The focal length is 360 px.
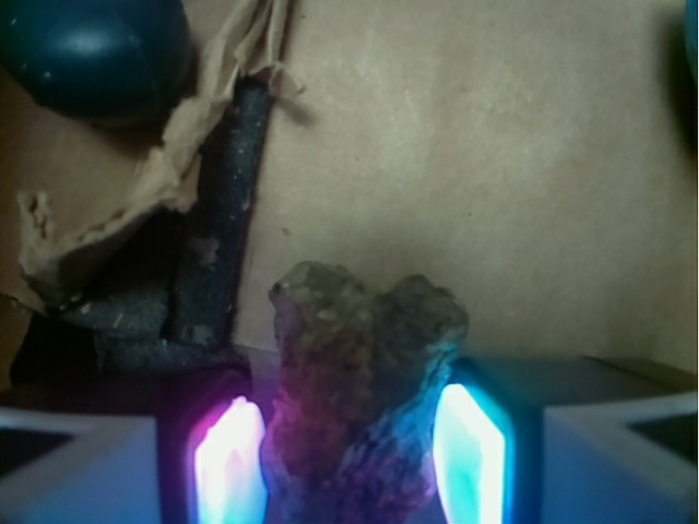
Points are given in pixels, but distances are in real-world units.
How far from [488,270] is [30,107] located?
9.5cm

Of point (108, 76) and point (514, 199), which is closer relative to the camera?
point (108, 76)

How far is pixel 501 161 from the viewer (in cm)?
6.2

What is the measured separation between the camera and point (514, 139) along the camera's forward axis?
62mm

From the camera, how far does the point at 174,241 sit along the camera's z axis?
2.40 inches

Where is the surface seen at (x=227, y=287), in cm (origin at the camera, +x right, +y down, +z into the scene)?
(-1.9, 0.4, 6.5)

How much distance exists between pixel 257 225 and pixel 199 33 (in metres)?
0.03

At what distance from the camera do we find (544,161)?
62mm

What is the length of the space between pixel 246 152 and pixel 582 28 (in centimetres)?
6.3

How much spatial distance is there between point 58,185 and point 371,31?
66 millimetres

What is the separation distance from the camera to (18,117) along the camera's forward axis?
66 mm

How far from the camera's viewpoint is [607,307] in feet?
0.21

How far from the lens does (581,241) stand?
0.06 metres

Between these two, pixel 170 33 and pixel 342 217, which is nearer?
pixel 170 33

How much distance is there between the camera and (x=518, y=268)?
65mm

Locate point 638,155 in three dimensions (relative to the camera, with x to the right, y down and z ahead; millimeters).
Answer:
(55, -20, 60)

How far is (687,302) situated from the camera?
0.06 m

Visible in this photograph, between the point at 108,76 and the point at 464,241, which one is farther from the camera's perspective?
the point at 464,241

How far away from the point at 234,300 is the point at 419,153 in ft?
0.14

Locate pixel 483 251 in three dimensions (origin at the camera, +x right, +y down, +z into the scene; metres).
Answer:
(0.027, -0.003, 0.065)
